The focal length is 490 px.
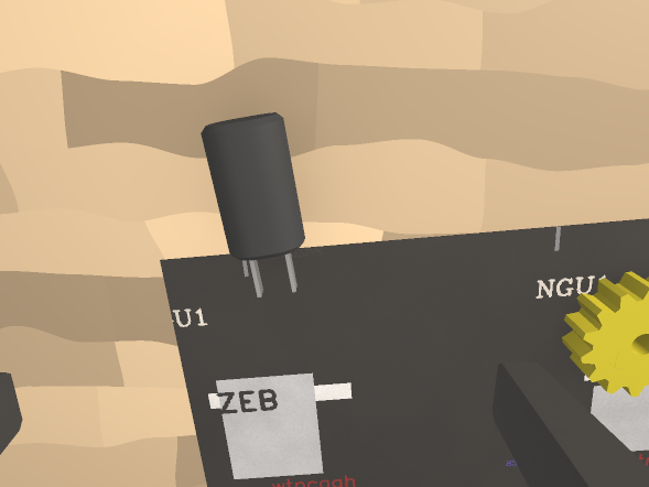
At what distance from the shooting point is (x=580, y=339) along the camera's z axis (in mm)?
193

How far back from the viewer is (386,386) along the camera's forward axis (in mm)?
207

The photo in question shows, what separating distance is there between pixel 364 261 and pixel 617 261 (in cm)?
9.7

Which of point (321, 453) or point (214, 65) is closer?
point (214, 65)

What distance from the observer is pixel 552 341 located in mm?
201

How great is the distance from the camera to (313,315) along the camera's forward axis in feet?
0.64

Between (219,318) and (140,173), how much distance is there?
0.06 meters

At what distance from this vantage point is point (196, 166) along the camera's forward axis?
175 mm

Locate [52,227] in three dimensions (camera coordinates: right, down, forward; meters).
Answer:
(-0.102, -0.006, 0.181)

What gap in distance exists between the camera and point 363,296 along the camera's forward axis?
0.19 m

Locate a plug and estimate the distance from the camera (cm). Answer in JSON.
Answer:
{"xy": [255, 190], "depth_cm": 15.4}

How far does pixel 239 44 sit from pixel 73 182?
78 mm

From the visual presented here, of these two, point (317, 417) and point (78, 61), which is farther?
point (317, 417)

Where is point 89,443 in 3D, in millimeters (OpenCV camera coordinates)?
(-104, 89, 214)

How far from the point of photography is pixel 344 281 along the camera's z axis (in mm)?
191

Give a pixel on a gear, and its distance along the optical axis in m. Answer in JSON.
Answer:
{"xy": [616, 331], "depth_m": 0.183}

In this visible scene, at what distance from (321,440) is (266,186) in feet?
0.40

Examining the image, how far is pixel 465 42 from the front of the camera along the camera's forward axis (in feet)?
0.54

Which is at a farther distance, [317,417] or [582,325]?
[317,417]
